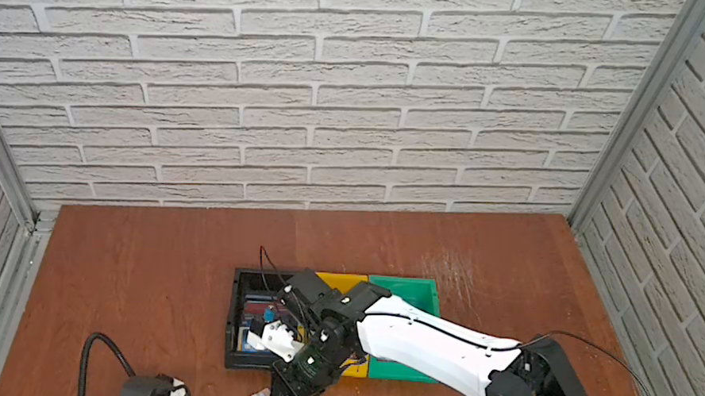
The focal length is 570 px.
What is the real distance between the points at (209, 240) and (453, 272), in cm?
50.7
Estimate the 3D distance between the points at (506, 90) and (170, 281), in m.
0.730
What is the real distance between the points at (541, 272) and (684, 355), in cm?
29.1
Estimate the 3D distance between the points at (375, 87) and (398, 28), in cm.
11.8
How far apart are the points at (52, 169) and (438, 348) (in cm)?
91.8
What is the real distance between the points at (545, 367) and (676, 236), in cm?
60.2
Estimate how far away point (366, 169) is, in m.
1.196
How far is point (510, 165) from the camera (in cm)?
119.7
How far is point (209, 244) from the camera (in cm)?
120.6
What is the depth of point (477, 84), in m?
1.052
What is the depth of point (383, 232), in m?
1.238
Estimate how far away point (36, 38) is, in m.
0.973
